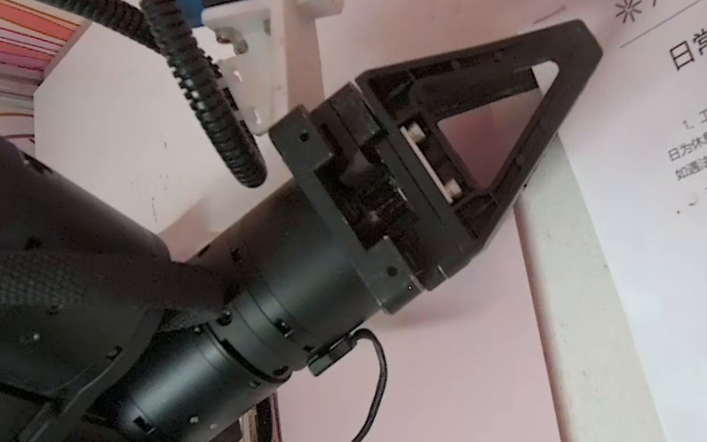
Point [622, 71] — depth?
21.3 centimetres

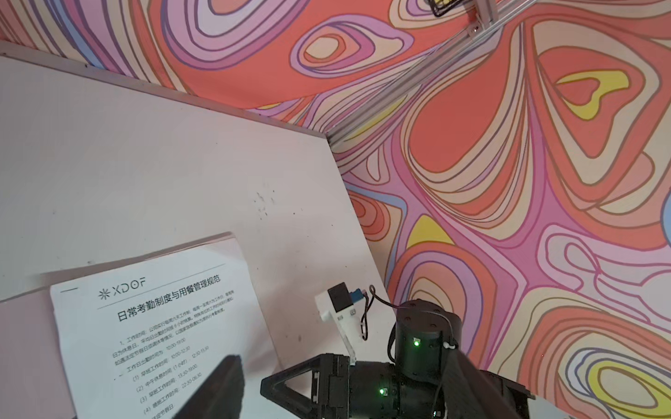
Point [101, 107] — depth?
38.5 centimetres

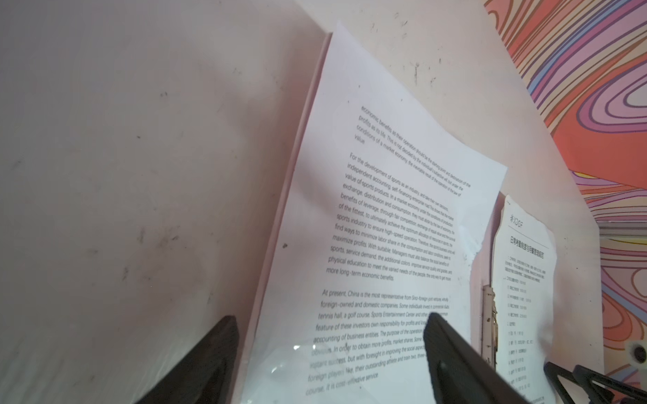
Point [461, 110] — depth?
26.3 centimetres

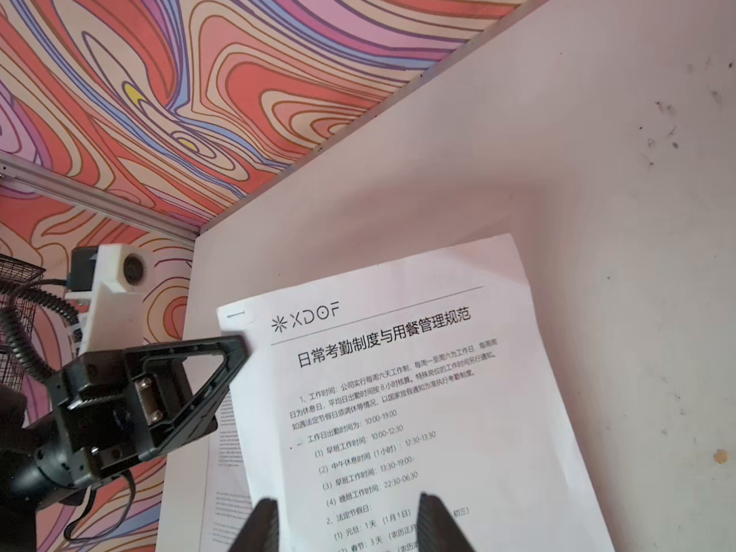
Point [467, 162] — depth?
40.9 centimetres

